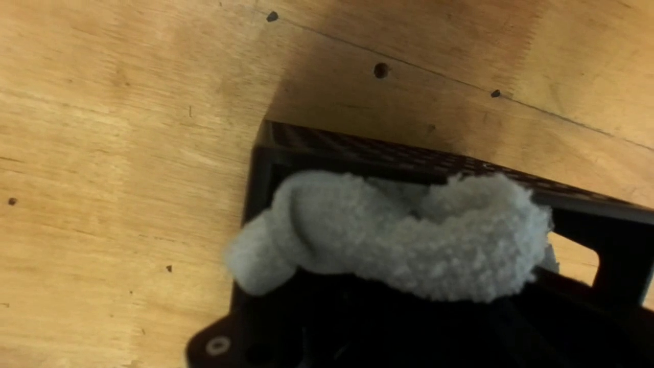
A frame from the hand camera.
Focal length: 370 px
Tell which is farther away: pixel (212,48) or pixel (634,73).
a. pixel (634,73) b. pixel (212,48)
a.
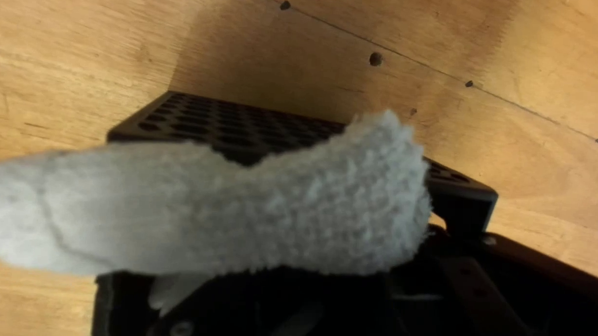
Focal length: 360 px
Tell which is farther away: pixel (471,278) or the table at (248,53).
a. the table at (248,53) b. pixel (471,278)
a.
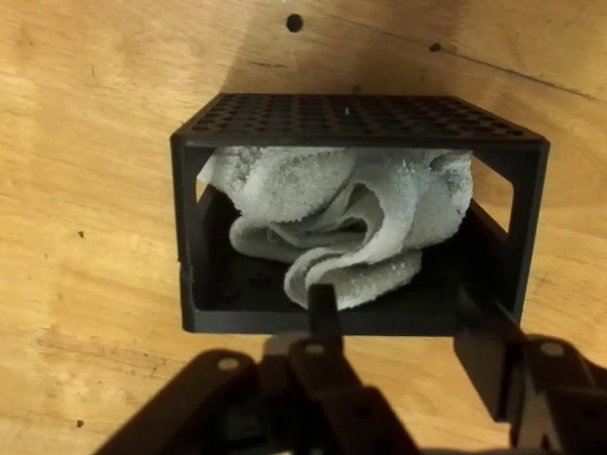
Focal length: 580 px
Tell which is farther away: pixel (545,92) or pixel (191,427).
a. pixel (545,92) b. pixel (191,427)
a.
